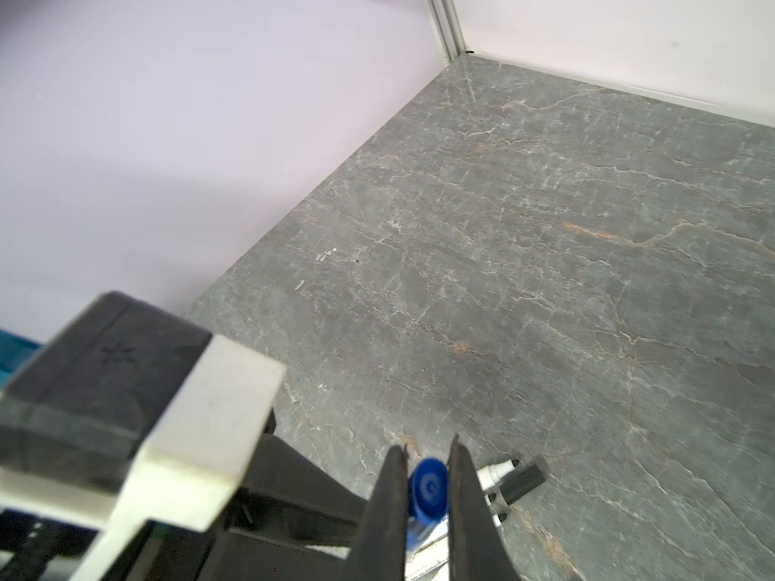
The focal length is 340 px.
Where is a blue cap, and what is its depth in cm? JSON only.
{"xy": [430, 476], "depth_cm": 7.8}
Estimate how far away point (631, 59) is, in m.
0.43
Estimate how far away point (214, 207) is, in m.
0.56
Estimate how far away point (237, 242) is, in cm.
61.1
